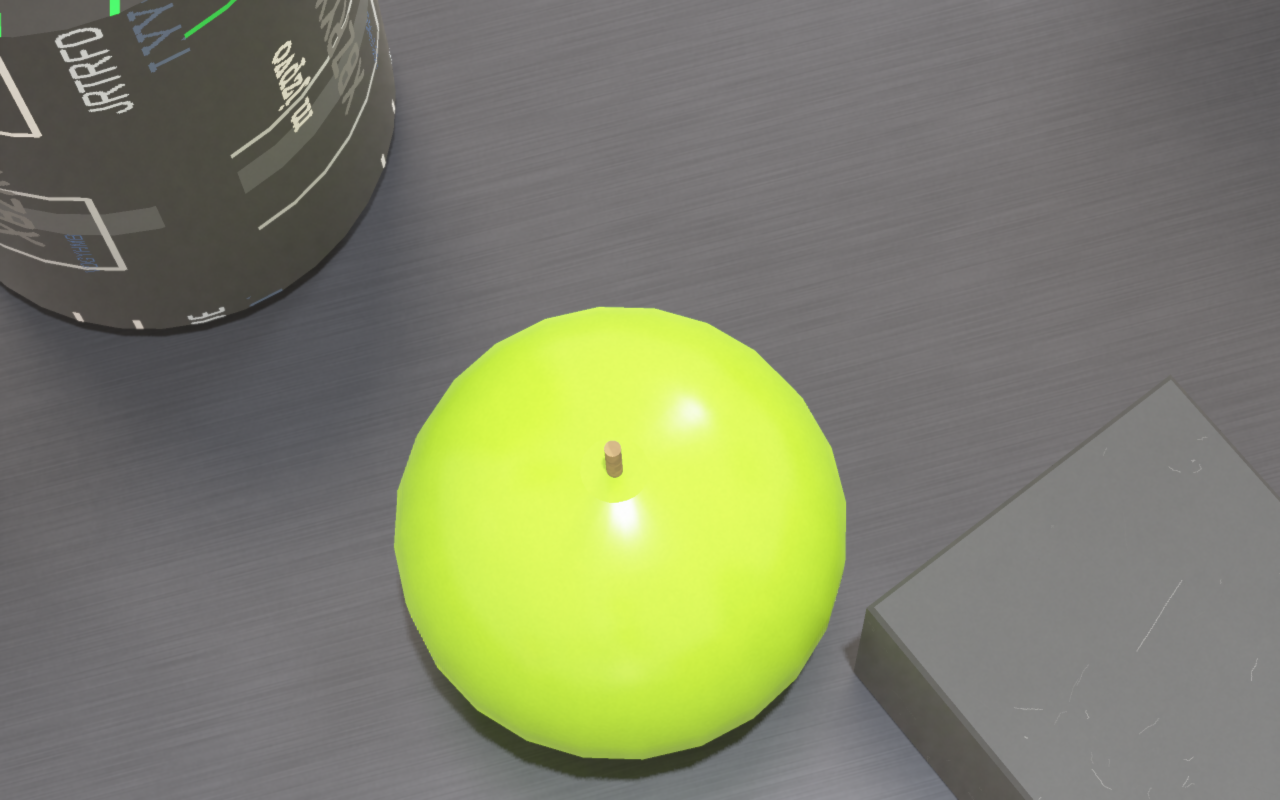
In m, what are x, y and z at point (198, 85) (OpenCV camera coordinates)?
(-0.064, -0.046, 0.422)

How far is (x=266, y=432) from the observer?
499 millimetres

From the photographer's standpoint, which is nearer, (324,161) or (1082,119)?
(324,161)

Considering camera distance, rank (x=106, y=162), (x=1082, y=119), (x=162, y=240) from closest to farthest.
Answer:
(x=106, y=162) < (x=162, y=240) < (x=1082, y=119)

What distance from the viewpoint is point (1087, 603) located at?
0.442 m

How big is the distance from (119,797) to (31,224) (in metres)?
0.096

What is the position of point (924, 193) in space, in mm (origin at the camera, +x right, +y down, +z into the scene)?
(50, -36, 511)

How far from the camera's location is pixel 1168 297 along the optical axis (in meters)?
0.503

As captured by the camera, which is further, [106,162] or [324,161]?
[324,161]

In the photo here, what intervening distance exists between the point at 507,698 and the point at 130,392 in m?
0.104

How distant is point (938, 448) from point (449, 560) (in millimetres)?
102

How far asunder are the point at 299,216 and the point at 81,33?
91 millimetres

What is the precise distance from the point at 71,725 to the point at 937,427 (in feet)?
0.508

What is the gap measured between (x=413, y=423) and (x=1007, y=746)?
0.406 ft

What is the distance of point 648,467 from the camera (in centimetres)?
42.6

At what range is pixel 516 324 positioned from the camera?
504 millimetres

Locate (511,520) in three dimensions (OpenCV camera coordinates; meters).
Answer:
(-0.019, 0.018, 0.427)

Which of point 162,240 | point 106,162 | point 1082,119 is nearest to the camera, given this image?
point 106,162

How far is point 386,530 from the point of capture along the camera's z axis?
0.493 metres

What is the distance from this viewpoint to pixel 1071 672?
1.438 ft

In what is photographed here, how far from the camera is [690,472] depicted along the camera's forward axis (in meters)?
0.427

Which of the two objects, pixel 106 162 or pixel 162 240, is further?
pixel 162 240

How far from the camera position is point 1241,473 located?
0.448 metres
